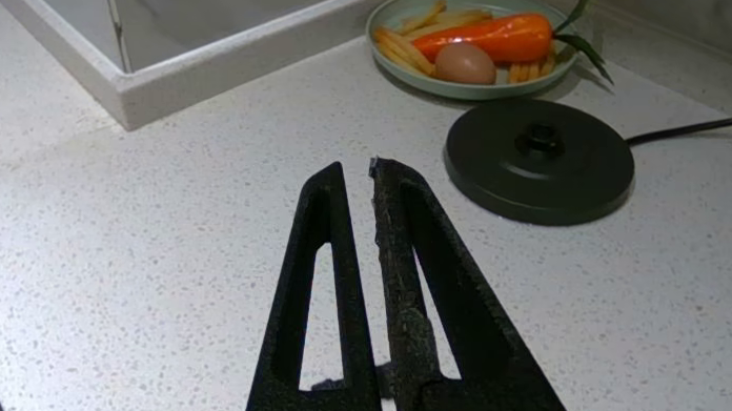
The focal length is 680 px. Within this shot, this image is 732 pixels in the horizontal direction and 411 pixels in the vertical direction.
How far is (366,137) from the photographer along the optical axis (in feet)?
1.838

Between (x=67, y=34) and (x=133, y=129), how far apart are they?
0.125m

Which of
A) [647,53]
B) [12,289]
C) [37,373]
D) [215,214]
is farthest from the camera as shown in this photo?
[647,53]

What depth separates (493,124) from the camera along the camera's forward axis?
0.549m

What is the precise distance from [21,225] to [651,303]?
0.432 meters

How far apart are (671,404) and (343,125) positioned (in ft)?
1.045

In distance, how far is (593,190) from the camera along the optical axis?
0.494 meters

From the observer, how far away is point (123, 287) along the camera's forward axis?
434 millimetres

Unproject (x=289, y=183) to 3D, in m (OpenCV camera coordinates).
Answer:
(-0.060, -0.017, 0.515)

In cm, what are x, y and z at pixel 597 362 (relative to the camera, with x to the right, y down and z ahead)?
(13.3, 9.1, 40.4)

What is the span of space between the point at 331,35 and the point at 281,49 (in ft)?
0.194

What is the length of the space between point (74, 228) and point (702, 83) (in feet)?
1.732

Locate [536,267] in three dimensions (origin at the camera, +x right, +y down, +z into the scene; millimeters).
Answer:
(111, 41, 458)

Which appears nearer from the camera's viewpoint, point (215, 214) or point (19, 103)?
point (215, 214)

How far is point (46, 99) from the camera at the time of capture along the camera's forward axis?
595 millimetres

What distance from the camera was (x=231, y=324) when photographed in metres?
0.414

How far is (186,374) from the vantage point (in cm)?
38.7

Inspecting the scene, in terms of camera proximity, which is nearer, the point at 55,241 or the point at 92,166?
the point at 55,241

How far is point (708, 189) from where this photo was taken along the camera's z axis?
20.52 inches

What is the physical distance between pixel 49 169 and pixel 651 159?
0.474m

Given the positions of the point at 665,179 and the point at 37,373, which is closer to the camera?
the point at 37,373

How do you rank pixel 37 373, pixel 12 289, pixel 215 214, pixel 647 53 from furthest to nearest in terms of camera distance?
pixel 647 53
pixel 215 214
pixel 12 289
pixel 37 373

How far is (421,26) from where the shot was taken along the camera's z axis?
684 mm
